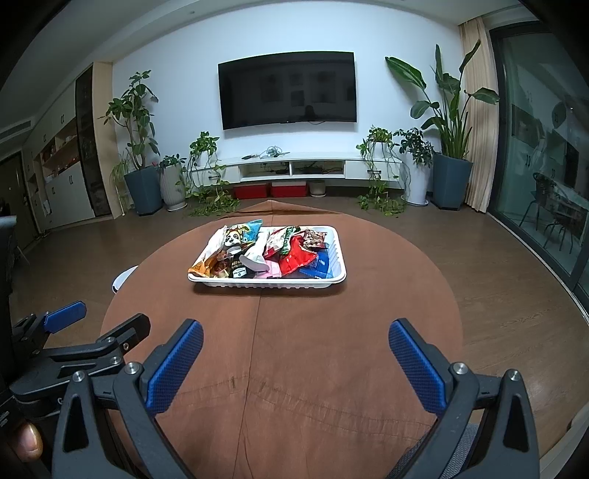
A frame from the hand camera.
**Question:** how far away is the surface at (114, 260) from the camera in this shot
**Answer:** The surface at (114, 260) lies at roughly 148.5 cm from the camera.

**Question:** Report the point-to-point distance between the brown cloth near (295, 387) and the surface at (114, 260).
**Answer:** Taking depth into account, the brown cloth near (295, 387) and the surface at (114, 260) are 199.9 cm apart.

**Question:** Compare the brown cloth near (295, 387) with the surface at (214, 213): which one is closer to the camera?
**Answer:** Out of the brown cloth near (295, 387) and the surface at (214, 213), closest to the camera is the brown cloth near (295, 387).

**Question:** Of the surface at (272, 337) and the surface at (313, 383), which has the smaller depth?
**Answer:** Of the surface at (272, 337) and the surface at (313, 383), the camera is closer to the surface at (313, 383).

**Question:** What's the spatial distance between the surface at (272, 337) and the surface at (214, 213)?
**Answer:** The real-world distance between the surface at (272, 337) and the surface at (214, 213) is approximately 197.4 cm.

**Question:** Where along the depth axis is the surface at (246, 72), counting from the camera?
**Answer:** The camera sees the surface at (246, 72) at a depth of 169.9 cm.

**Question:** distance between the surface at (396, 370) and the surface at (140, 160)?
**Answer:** From the surface at (396, 370) to the surface at (140, 160) it is 301.3 cm.

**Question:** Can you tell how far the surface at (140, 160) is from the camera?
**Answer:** The distance from the camera to the surface at (140, 160) comes out to 208.5 cm.

